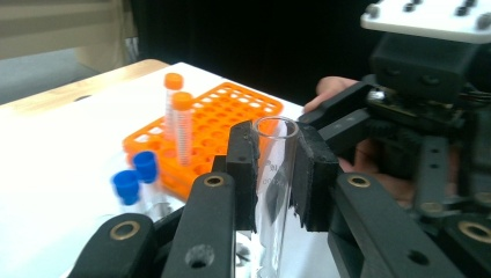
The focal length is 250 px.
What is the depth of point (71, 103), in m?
0.422
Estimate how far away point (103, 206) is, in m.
0.276
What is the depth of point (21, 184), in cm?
28.1
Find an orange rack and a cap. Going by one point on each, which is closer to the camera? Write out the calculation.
Orange rack: at (231, 104), depth ≈ 40.3 cm
Cap: at (144, 159), depth ≈ 16.9 cm
Depths: 16.9 < 40.3
Closer: cap
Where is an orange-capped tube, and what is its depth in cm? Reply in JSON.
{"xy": [183, 101], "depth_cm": 23.4}
